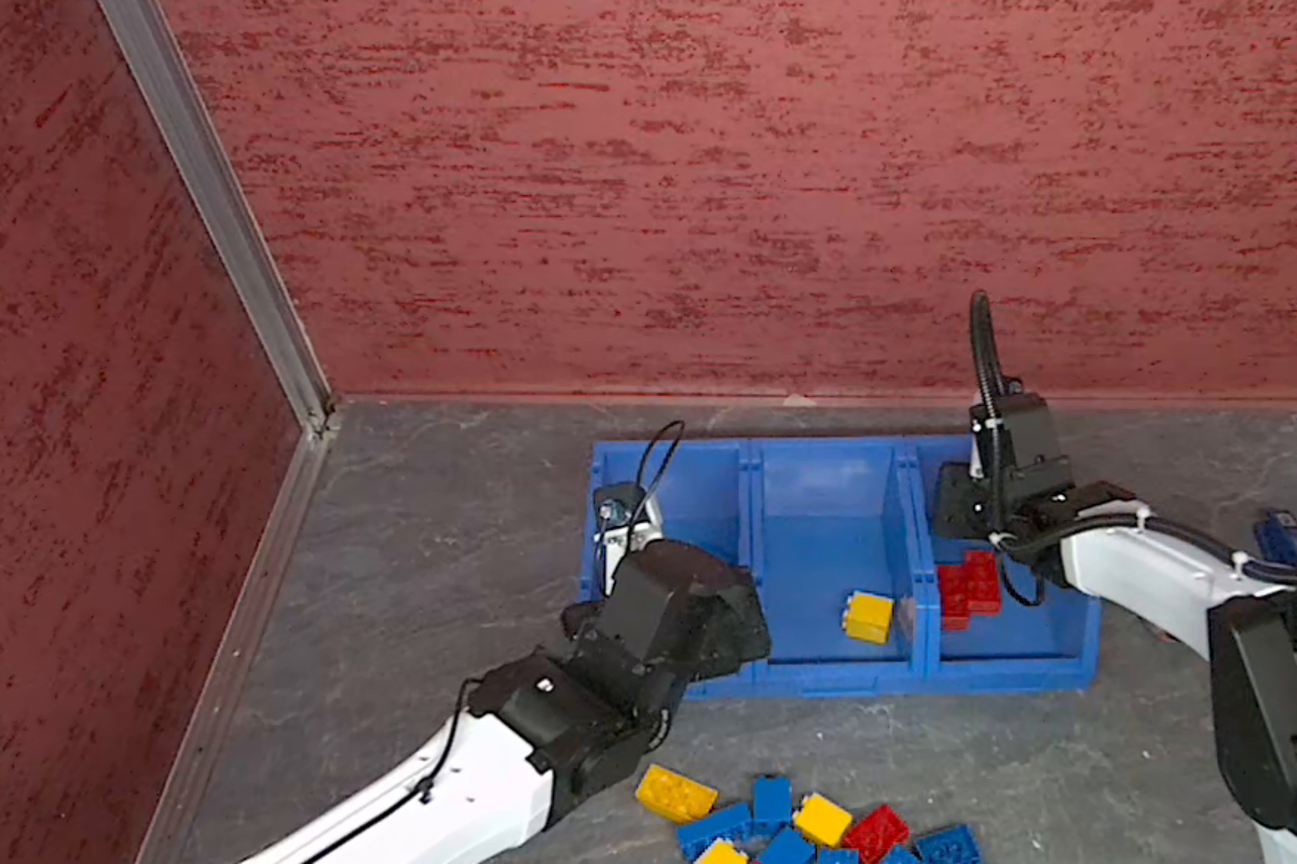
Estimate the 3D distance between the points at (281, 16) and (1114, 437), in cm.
92.5
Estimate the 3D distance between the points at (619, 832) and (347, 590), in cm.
39.3
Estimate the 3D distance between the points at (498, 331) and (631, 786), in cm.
54.0
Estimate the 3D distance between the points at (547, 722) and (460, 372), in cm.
76.4
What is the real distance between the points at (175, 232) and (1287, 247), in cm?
109.5
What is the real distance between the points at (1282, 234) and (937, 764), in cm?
64.4
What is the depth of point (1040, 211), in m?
1.062
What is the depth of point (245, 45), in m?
0.945
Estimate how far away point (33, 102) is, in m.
0.803
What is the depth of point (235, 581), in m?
1.126
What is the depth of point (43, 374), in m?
0.822
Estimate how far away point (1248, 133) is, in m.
0.994
